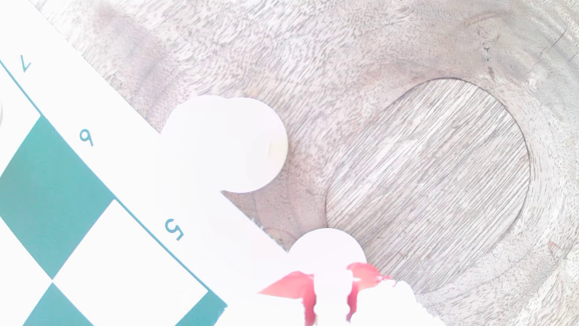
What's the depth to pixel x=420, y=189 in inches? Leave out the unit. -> 5.2
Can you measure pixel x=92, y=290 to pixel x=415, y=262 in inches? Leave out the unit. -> 3.8
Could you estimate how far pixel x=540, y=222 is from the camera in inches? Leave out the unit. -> 5.2
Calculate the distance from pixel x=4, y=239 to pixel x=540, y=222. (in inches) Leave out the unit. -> 6.7
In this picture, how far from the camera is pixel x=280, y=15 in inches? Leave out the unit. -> 5.2
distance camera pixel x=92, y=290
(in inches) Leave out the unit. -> 5.3
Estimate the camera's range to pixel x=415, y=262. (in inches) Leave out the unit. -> 5.2
